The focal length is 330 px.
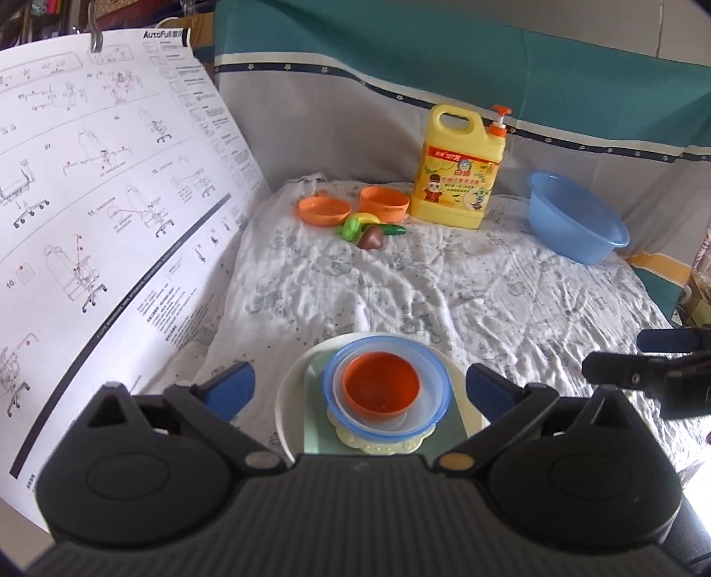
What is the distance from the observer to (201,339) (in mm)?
365

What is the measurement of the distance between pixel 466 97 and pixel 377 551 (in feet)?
2.57

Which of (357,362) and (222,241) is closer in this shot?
(357,362)

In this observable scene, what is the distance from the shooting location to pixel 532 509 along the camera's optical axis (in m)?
0.04

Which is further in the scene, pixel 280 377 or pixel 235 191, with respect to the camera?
pixel 235 191

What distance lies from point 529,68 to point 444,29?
202mm

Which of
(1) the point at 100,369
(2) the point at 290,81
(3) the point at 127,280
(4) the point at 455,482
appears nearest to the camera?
(4) the point at 455,482

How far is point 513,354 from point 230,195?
530 mm

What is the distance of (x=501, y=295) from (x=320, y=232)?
1.000ft

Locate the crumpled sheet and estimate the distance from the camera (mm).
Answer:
(445, 284), 469 mm

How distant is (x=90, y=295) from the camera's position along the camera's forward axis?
0.26 meters

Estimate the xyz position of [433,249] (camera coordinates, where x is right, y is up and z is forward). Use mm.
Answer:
(125, 59, 537)

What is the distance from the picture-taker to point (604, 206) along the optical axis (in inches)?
25.05

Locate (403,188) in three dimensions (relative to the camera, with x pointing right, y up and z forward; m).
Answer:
(0.099, 0.210, 0.697)

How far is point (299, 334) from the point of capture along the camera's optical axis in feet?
1.20

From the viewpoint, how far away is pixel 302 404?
28.2 cm

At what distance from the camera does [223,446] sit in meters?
0.06

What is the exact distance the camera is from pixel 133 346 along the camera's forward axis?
0.29 m
